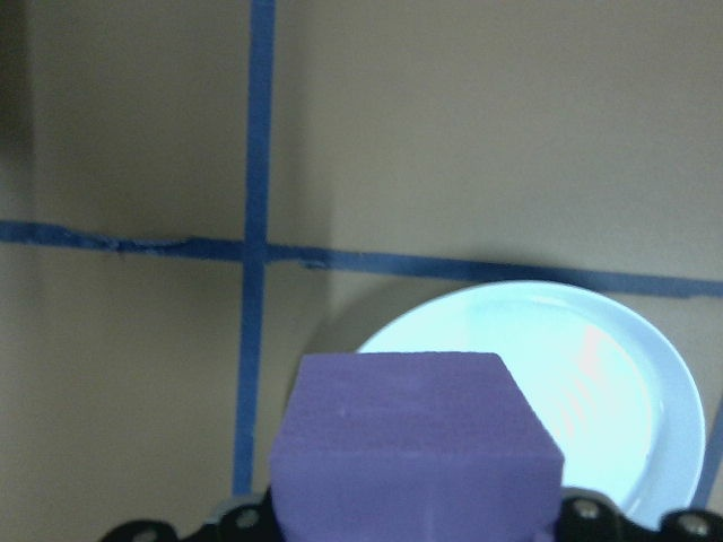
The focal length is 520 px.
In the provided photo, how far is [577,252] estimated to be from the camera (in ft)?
0.78

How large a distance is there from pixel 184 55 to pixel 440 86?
106mm

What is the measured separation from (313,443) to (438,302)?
0.407 feet

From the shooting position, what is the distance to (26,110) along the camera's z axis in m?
0.22

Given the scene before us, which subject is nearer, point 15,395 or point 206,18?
point 206,18

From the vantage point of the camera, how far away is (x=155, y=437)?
0.26 meters

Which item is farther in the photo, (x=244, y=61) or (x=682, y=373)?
(x=682, y=373)

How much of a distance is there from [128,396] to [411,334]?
138 mm

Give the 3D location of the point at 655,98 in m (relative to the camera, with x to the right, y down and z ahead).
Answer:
(0.124, -0.073, 0.222)

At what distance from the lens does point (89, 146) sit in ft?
0.72

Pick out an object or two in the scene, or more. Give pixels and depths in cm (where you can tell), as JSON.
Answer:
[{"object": "pale blue plate", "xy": [531, 390]}, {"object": "purple foam block", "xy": [417, 446], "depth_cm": 12.5}]

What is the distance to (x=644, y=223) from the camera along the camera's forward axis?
0.770ft

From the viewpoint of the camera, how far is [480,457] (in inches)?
4.79

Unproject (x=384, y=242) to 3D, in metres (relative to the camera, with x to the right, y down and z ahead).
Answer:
(0.008, -0.013, 0.234)

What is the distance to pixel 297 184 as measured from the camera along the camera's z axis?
8.91 inches

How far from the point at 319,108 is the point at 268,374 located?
124mm

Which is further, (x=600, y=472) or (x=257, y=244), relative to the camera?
(x=600, y=472)

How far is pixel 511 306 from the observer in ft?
0.80
